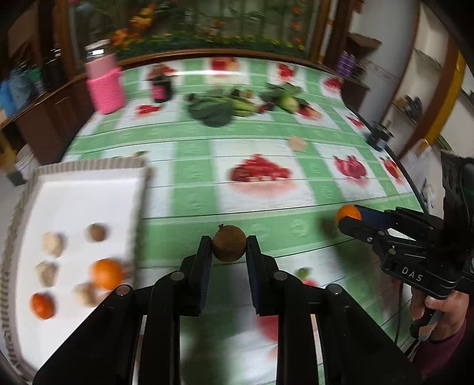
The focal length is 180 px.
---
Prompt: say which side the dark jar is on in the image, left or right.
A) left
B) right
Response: A

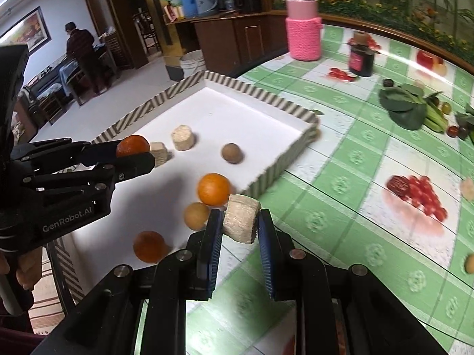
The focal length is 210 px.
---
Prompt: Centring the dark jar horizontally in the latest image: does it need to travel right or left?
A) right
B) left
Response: B

